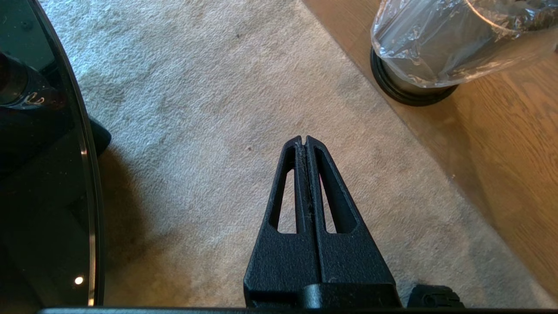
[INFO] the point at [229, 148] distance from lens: 67 cm
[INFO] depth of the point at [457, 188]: 67 cm
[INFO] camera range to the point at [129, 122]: 67 cm
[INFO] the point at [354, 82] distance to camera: 69 cm
